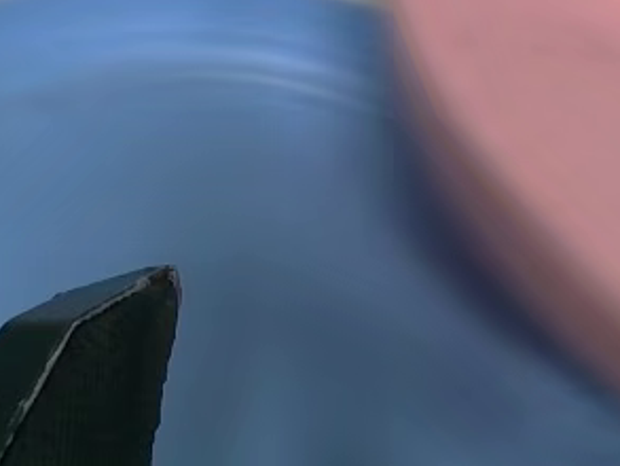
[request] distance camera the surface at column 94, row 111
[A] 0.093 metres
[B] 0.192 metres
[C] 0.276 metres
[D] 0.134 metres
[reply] B
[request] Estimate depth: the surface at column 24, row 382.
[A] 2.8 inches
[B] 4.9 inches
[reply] A
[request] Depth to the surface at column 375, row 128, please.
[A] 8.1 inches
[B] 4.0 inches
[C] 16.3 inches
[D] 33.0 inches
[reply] A
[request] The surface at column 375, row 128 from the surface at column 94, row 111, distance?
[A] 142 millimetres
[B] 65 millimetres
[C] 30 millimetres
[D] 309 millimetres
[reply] B
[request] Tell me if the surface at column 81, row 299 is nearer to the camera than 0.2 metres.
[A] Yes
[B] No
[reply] A
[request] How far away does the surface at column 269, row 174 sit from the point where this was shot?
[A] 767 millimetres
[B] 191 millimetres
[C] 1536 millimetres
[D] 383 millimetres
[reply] B
